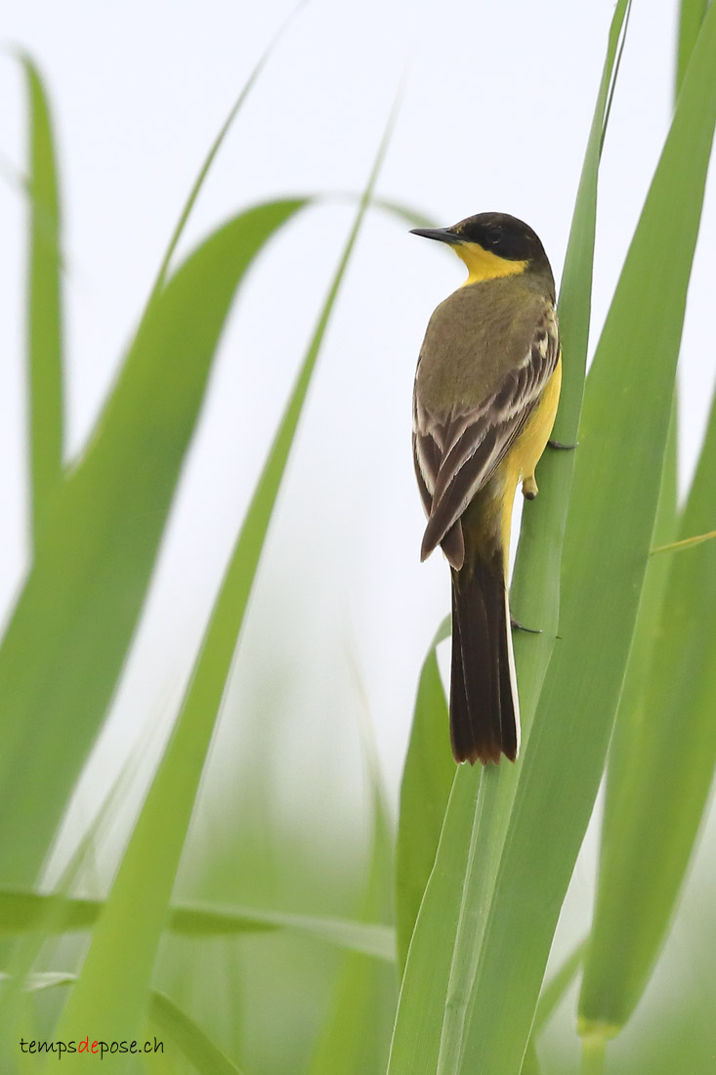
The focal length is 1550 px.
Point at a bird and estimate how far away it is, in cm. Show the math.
Location: (484, 453)
Edges: (472, 763), (493, 213)
Span in the image = sqrt((493 - 472)^2 + (763 - 213)^2) = 550 px
Physical span: about 15.5 cm
Depth = focal length * physical span / span in the image = 1550 * 15.5 / 550 = 43.7 cm
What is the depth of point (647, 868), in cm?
35.3
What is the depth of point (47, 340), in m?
0.392
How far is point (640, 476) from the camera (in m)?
0.343
